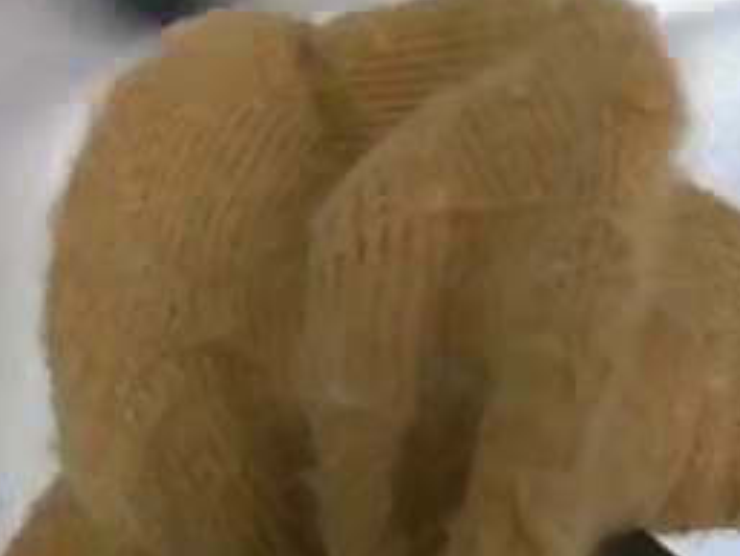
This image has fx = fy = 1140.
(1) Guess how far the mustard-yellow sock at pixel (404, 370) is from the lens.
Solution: 2.6 inches
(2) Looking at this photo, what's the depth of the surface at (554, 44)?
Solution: 3.0 inches
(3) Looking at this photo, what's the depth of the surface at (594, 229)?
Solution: 2.6 inches
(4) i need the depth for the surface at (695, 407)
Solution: 3.1 inches
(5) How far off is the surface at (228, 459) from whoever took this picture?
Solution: 2.8 inches
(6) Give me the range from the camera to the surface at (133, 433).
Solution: 2.9 inches
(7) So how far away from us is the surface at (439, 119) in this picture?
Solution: 2.9 inches
